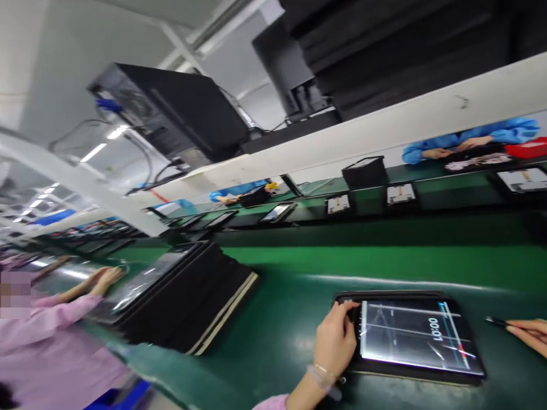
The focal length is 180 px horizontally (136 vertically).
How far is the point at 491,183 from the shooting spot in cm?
42.4

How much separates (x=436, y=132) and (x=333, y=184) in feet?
3.50

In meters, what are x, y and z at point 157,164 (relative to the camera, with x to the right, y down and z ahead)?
(-0.362, -0.180, 0.761)

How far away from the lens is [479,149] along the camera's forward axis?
61.8 cm

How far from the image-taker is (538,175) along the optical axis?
0.33m

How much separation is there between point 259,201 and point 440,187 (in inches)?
50.39

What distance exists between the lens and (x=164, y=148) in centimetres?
74.8

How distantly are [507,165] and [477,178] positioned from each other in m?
0.15

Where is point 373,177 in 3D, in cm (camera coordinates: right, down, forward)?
(49.4, -18.5, 79.7)

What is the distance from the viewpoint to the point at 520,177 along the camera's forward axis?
36.1 centimetres

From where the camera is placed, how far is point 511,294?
0.667 ft

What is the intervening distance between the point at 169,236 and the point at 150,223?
91 millimetres

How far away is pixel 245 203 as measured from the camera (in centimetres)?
159.7

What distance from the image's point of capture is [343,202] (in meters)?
0.83

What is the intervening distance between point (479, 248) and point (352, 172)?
0.72 m

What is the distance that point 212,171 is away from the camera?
356 millimetres

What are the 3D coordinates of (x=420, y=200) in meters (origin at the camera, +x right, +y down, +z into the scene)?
(0.549, -0.021, 0.546)

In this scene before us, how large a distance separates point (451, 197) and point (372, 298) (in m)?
0.53
